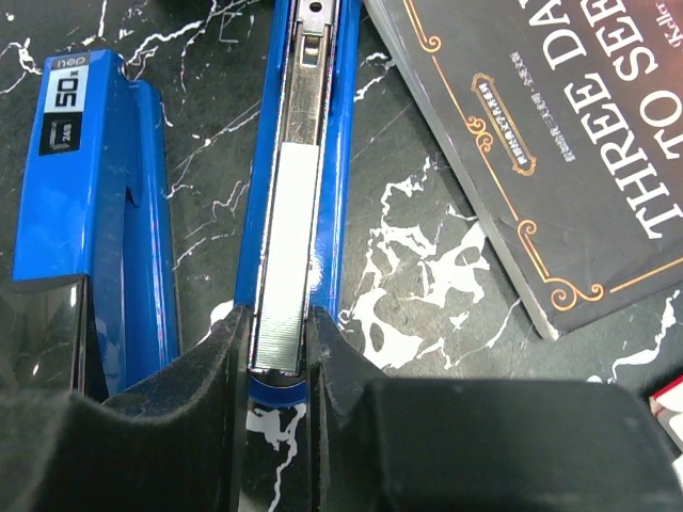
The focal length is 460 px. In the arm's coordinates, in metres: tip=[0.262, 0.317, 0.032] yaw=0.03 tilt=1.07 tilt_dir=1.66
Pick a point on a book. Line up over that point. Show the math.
Book: pixel (583, 96)
Spot straight below the gripper: (278, 315)
Error right in the picture ≈ 0.105 m
Error up in the picture ≈ 0.073 m
Picture right, in the arm's axes = (cos(yaw), sin(yaw)) = (cos(0.03), sin(0.03)) = (1.000, 0.030)
Picture up, in the arm's axes = (-sin(yaw), cos(yaw)) = (-0.030, 1.000)
Move = error right * picture right + error up * picture up = 0.105 * (1.000, 0.030) + 0.073 * (-0.030, 1.000) = (0.103, 0.076) m
New position = tip + move = (0.262, 0.317) + (0.103, 0.076) = (0.365, 0.393) m
Distance to move = sqrt(0.103^2 + 0.076^2) = 0.128 m
Lined up already (within 0.02 m)? 0.128 >= 0.02, so no
